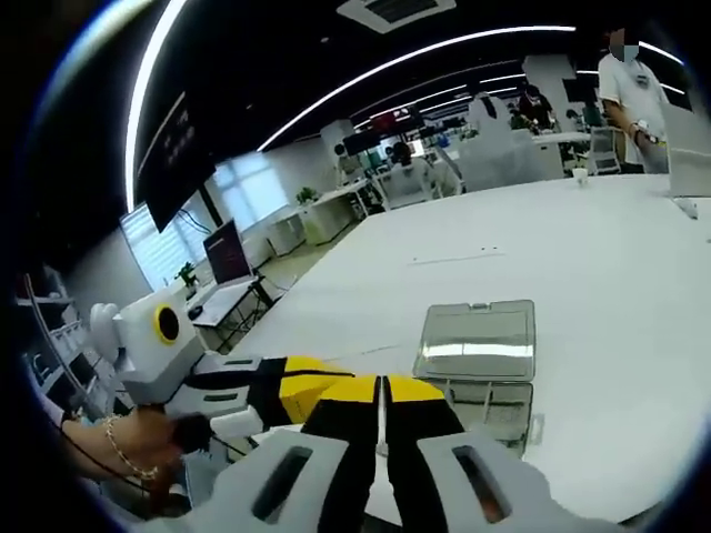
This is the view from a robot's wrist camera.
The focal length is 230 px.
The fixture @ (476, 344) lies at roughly 28.6 cm from the camera.
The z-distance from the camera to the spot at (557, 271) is 37.9 cm.
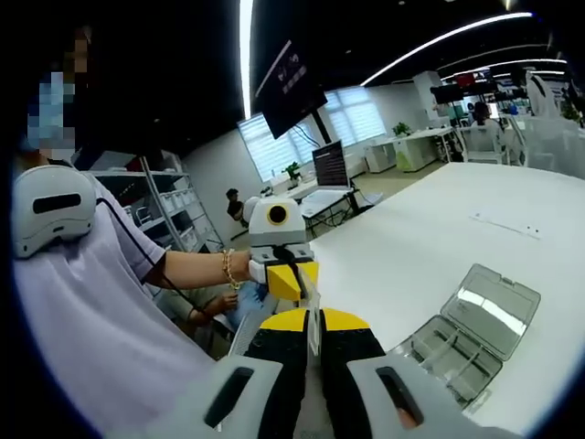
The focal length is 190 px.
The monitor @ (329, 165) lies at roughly 98.8 cm from the camera.
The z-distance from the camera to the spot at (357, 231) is 74.0 cm.
